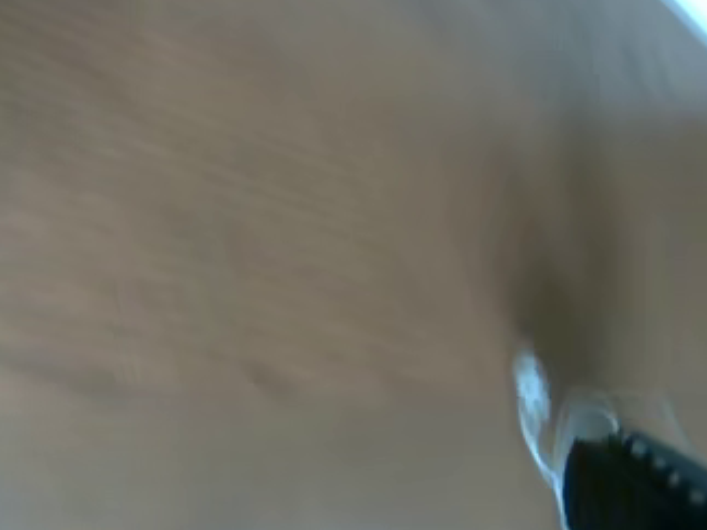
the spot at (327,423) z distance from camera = 34.1 cm
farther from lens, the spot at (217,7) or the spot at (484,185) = the spot at (484,185)
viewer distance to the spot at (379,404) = 37.2 cm
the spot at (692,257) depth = 75.8 cm
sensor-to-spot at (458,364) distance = 42.9 cm
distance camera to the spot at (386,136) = 36.7 cm
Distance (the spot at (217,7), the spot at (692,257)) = 62.5 cm
